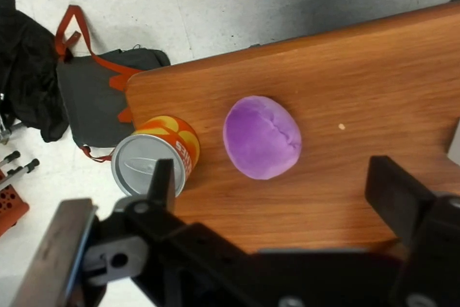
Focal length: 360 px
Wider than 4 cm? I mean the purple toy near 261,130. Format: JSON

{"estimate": true}

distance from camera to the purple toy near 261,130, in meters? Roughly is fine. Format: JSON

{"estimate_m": 0.26}

